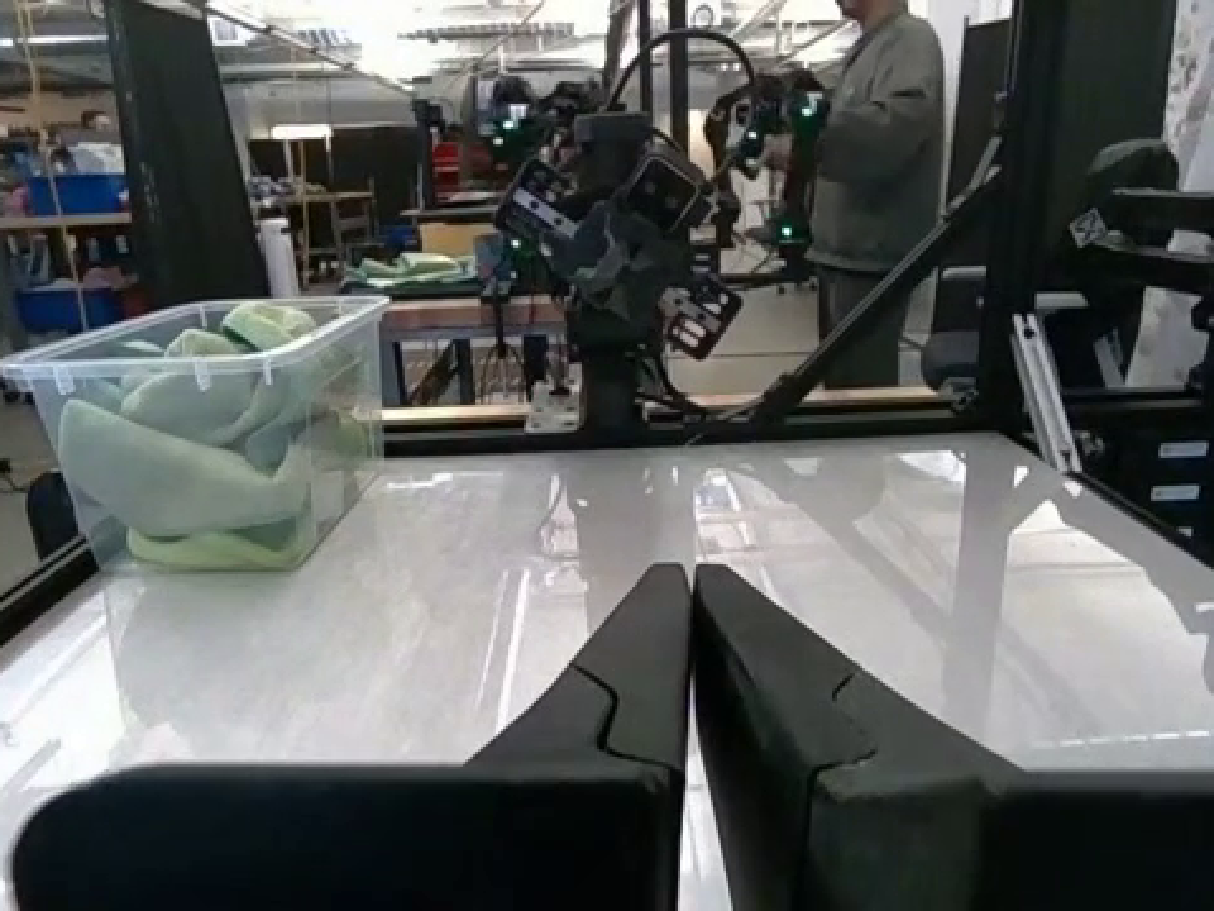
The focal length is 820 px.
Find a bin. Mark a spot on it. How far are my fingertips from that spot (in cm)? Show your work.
Where the fingertips would meet: pixel (697, 606), depth ≈ 11.0 cm
Bin: pixel (213, 401), depth ≈ 52.4 cm
Forward = object depth - fingertip depth = 52.4 - 11.0 = 41.4 cm
Right of the fingertips ≈ -27.2 cm
Down from the fingertips ≈ -5.9 cm
Total distance = √(forward² + right² + down²) = √(41.4² + (-27.2)² + (-5.9)²) = 49.9 cm
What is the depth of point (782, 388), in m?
0.77
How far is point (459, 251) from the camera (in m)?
2.32
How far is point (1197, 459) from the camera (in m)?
0.75
